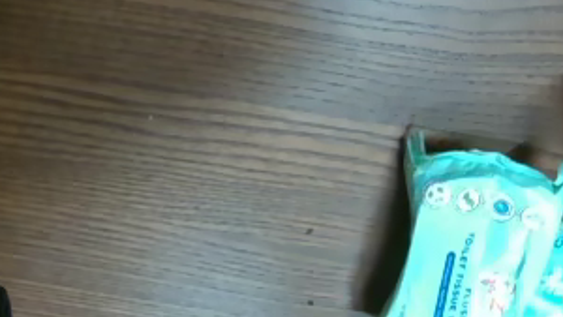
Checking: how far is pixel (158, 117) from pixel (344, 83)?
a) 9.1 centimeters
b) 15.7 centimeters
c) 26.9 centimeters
a
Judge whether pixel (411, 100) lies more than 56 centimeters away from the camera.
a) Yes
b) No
b
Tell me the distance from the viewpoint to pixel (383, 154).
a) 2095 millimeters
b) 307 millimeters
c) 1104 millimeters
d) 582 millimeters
b
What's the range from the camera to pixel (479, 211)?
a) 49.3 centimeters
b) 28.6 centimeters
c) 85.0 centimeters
b
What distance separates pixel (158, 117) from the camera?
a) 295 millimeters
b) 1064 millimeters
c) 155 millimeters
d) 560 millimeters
a
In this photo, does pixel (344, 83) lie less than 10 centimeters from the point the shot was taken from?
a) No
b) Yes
a
